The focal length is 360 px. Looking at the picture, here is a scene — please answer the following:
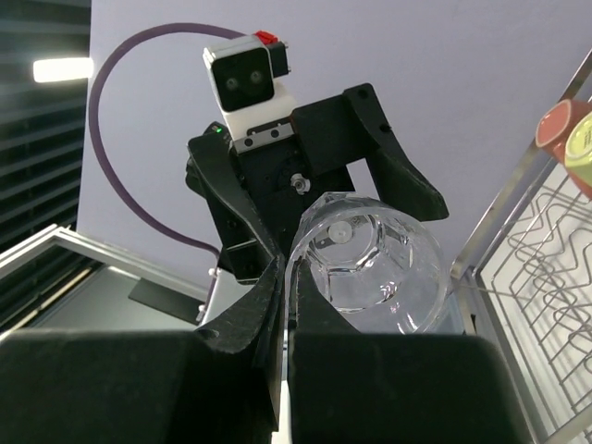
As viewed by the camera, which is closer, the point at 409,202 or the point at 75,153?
the point at 409,202

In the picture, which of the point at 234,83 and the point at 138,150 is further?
the point at 138,150

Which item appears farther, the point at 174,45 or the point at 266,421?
the point at 174,45

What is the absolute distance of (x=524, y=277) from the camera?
55.7 cm

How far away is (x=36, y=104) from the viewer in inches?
94.67

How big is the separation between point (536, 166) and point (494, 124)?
0.103 m

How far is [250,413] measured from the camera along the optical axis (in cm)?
6.2

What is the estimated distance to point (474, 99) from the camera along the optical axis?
0.603 m

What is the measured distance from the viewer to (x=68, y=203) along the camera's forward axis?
3.054 metres

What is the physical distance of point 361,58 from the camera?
23.92 inches

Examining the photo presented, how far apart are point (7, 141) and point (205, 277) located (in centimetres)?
227.9

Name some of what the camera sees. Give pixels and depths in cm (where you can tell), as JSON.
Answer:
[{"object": "orange mug", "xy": [555, 129], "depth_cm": 38.4}, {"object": "silver wire rack", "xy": [546, 277]}]

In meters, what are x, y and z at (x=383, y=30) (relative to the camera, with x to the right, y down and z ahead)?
(0.130, -0.307, 0.583)

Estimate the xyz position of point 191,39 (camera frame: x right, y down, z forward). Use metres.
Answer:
(-0.200, -0.322, 0.642)

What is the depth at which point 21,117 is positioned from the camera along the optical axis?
233.2 cm

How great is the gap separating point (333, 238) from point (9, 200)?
3.140 meters

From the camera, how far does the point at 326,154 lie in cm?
25.7
